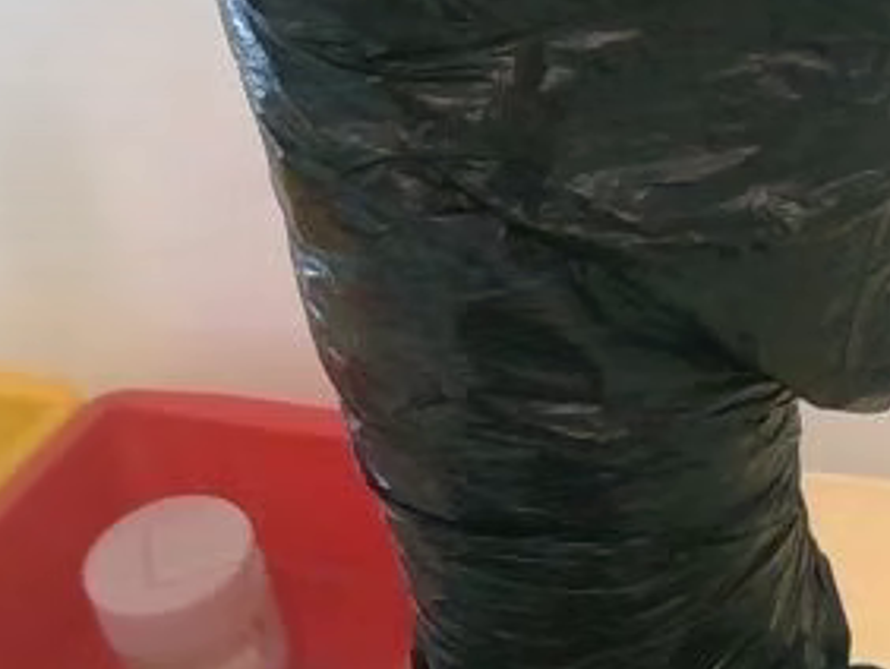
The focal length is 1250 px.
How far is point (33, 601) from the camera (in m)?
0.416
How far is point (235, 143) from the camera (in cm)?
46.2
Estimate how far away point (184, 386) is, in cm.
53.2
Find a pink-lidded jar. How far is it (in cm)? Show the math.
Location: (178, 588)
Edge pixels: (127, 666), (275, 612)
Span in pixels = √((275 − 127)² + (666 − 612)²) = 158 px
Physical span ≈ 4.4 cm
Distance from the camera = focal length × physical span / span in pixels = 1250 × 4.4 / 158 = 34.8 cm
